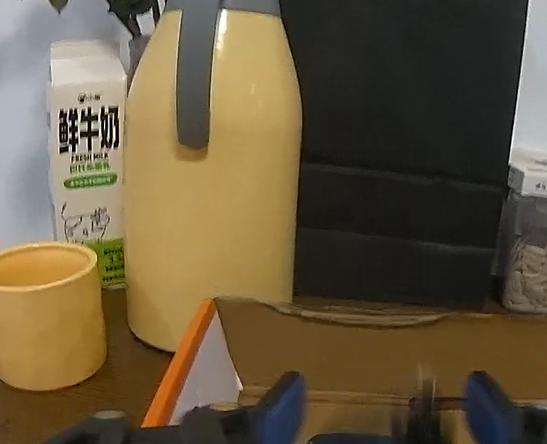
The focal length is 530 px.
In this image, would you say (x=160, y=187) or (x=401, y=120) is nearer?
(x=160, y=187)

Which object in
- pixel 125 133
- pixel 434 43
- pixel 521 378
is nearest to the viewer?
pixel 521 378

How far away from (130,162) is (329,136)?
7.65 inches

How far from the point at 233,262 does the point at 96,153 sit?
18.5 centimetres

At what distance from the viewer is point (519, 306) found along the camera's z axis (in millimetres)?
476

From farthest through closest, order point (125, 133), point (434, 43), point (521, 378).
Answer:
1. point (434, 43)
2. point (125, 133)
3. point (521, 378)

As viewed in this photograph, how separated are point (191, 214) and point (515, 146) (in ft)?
1.298

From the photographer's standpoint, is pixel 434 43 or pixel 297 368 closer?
pixel 297 368

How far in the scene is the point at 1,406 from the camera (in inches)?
12.13

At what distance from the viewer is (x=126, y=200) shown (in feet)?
1.270

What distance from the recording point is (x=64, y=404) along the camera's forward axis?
0.317 m

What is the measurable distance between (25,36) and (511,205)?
0.623 m

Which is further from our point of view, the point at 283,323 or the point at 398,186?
the point at 398,186

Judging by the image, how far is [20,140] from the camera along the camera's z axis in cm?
65.0

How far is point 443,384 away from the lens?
12.79 inches

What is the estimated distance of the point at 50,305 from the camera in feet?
1.044

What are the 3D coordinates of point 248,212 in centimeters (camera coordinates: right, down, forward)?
(-1.8, -0.7, 36.8)

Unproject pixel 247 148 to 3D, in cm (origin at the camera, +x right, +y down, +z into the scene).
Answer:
(-1.8, -4.9, 35.4)

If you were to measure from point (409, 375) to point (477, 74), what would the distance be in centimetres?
27.8

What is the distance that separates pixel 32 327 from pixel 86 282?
4.8cm

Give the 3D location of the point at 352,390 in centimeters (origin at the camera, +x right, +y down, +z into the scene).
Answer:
(5.0, 11.0, 33.3)

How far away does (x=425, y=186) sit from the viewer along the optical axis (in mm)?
471

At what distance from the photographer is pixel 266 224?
381 mm
